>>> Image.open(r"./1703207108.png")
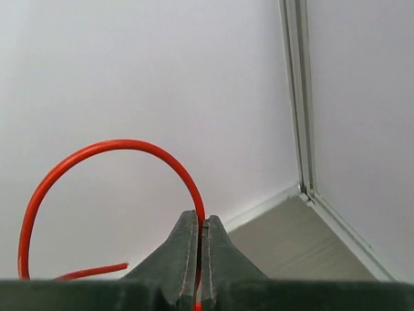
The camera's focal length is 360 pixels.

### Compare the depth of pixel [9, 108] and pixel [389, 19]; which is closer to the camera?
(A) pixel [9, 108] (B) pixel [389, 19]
B

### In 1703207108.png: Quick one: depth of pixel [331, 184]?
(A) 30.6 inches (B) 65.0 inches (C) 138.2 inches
A

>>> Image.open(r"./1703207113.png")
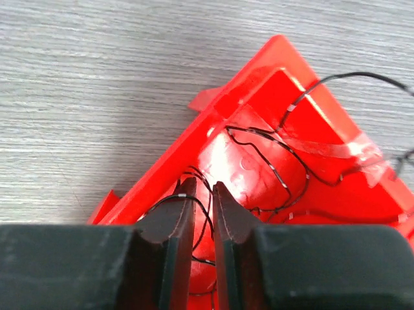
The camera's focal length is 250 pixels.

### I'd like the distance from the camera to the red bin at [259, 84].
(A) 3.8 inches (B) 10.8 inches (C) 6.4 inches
A

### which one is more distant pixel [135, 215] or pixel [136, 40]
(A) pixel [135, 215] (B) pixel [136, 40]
B

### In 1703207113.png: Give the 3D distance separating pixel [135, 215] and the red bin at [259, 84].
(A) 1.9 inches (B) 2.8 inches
B

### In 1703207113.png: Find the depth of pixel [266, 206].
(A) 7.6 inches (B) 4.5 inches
A

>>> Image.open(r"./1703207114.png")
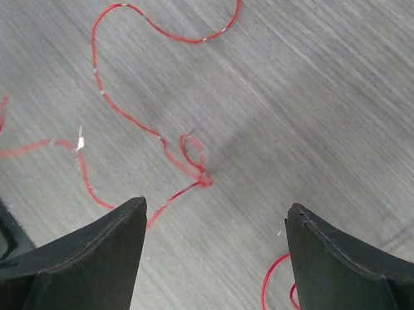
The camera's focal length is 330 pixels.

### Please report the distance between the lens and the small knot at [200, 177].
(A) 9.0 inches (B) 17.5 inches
A

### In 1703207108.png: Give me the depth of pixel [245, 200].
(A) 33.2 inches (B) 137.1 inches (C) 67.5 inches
A

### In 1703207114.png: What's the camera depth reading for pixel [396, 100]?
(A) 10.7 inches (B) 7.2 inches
B

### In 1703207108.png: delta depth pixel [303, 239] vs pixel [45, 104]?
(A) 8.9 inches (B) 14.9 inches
A

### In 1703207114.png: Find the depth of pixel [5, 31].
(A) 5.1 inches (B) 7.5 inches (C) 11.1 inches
C

